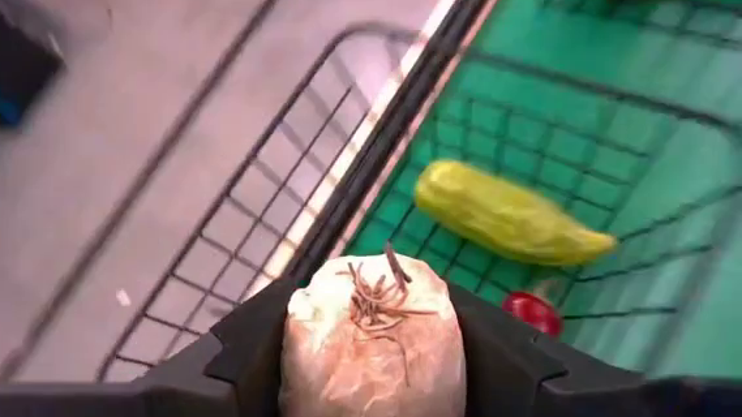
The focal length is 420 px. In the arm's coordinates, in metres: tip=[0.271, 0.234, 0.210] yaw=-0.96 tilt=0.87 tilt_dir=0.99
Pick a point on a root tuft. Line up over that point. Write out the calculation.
Root tuft: at (373, 299)
Where the gripper would land: (366, 300)
Gap right in the picture ≈ 0.009 m
Gap up in the picture ≈ -0.006 m
Picture right, in the arm's axes = (cos(yaw), sin(yaw)) = (cos(-0.96), sin(-0.96)) = (0.574, -0.819)
Picture up, in the arm's axes = (-sin(yaw), cos(yaw)) = (0.819, 0.574)
Move = gap right × picture right + gap up × picture up = 0.009 × (0.574, -0.819) + (-0.006) × (0.819, 0.574) = (0.000, -0.011) m
Target = tip + move = (0.271, 0.234) + (0.000, -0.011) = (0.271, 0.223) m
Length of the move = √(0.000² + (-0.011)²) = 0.011 m
Lined up before moving (within 0.02 m)? 0.011 < 0.02, so yes
